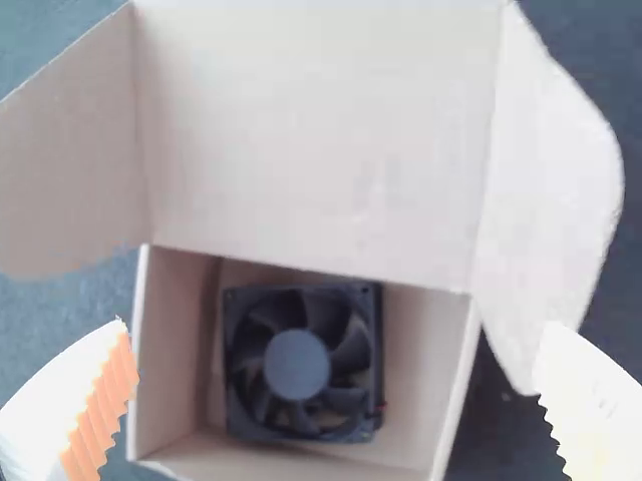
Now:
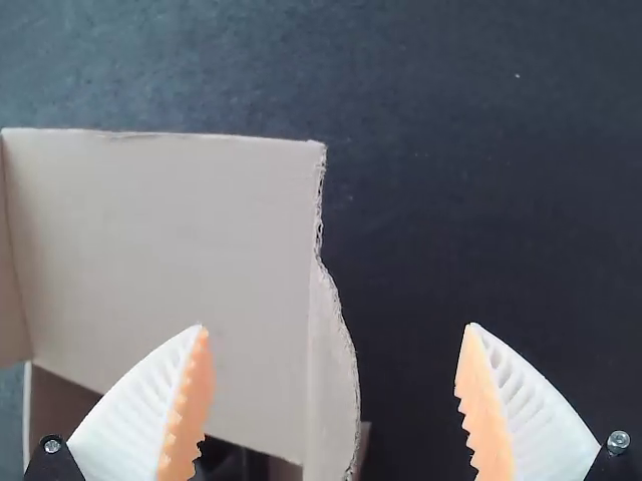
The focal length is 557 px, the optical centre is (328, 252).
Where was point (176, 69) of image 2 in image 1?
out of view
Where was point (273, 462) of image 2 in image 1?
[390, 333]
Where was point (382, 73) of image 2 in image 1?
out of view
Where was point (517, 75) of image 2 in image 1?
out of view
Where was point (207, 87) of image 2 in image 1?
out of view
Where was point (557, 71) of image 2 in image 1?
out of view
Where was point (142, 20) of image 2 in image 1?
out of view
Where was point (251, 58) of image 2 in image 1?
out of view
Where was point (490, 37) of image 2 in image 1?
out of view
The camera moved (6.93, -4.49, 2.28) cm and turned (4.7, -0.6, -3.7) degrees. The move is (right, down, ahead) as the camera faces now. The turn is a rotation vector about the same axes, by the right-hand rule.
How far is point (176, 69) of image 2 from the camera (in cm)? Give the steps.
In image 1: out of view, so can't triangulate
Estimated depth ≈ 35.2 cm
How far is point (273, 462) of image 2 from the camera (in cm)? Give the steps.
In image 1: (390, 333)
Lens distortion: too large to triangulate
Estimated depth ≈ 30.4 cm
